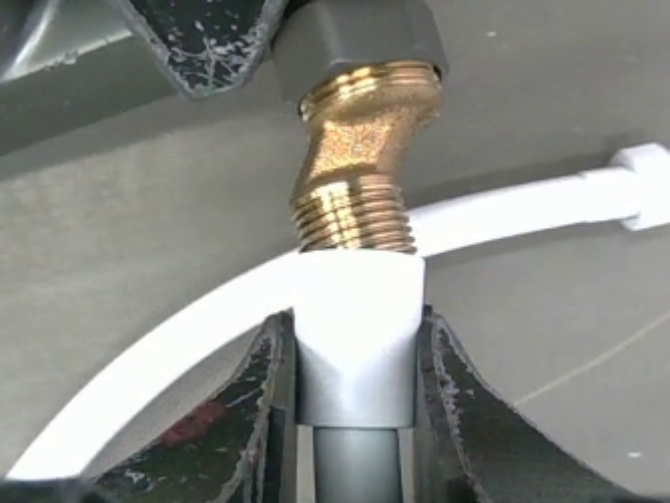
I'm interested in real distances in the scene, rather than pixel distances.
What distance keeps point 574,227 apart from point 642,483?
0.086 meters

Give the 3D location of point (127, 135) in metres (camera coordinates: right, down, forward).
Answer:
(-0.056, -0.032, 0.216)

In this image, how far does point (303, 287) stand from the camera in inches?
5.14

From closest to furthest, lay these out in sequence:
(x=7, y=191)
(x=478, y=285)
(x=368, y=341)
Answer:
(x=368, y=341), (x=7, y=191), (x=478, y=285)

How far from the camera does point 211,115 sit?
0.219 m

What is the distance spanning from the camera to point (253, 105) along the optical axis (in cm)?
22.1

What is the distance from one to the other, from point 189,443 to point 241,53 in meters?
0.073

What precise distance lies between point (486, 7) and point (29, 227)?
14.3cm

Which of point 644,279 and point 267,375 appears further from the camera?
point 644,279

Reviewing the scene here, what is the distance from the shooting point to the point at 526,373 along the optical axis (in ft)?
0.782

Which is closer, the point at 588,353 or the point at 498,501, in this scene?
the point at 498,501

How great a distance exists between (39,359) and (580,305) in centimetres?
15.8

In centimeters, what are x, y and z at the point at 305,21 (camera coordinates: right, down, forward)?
(-0.5, -3.9, 13.2)

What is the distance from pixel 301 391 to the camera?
0.129 meters

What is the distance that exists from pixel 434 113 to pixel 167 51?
0.155 feet

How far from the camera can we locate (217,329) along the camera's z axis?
0.210 meters

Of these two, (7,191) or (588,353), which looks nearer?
(7,191)

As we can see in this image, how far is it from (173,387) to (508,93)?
0.129 meters

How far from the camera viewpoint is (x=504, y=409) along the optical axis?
9.9 cm

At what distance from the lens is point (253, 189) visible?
222mm

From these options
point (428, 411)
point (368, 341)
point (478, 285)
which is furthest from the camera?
point (478, 285)

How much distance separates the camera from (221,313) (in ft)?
0.691

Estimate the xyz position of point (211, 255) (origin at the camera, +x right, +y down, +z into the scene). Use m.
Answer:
(-0.034, 0.001, 0.222)
